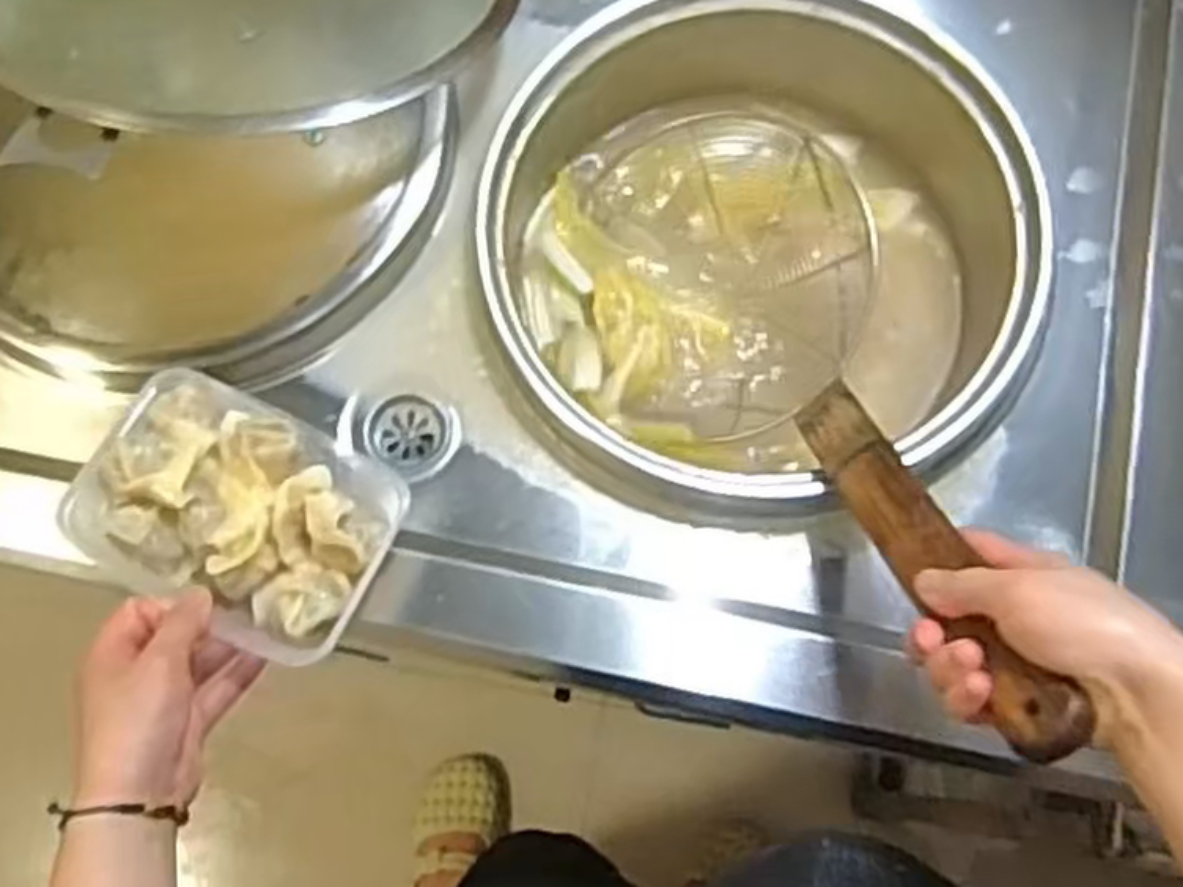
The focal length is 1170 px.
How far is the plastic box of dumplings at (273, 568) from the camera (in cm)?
62.1
